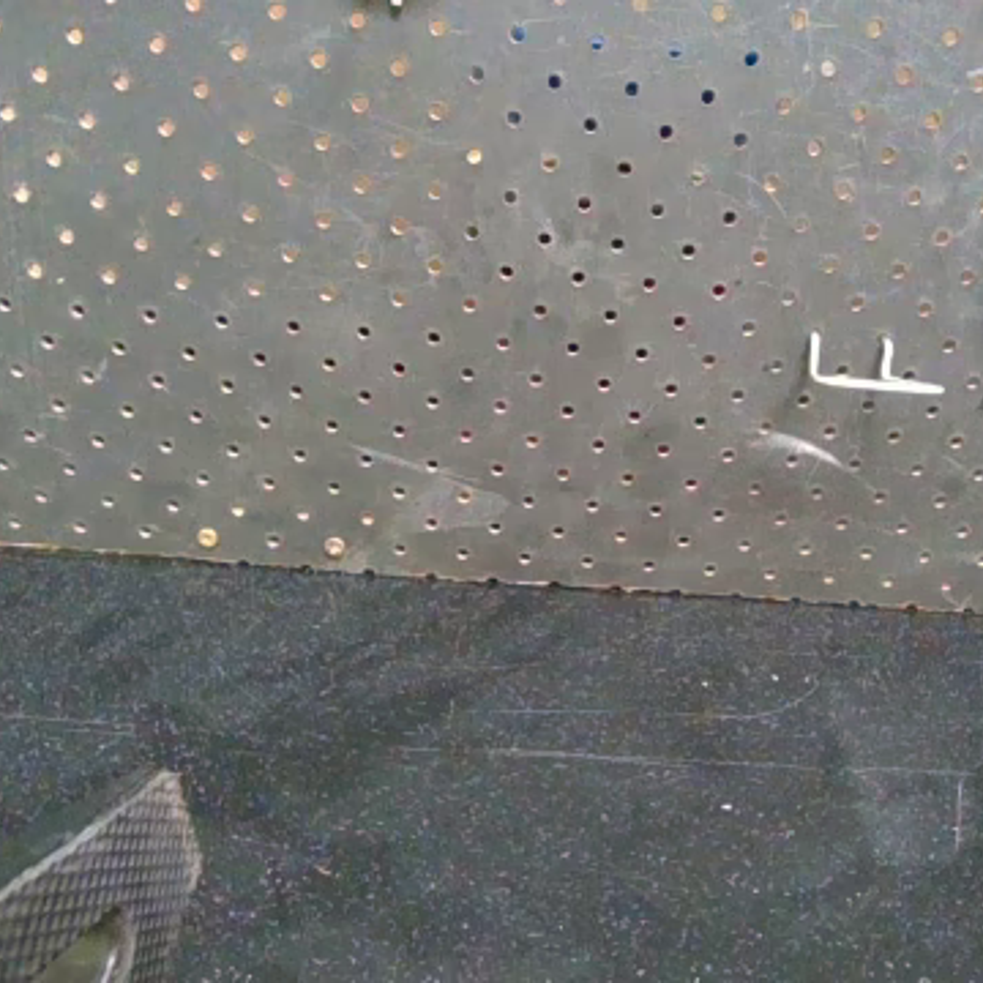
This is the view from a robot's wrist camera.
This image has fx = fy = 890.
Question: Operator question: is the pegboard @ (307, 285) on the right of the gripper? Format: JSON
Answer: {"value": false}

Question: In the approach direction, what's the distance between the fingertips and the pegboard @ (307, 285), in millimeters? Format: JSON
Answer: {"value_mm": 245}

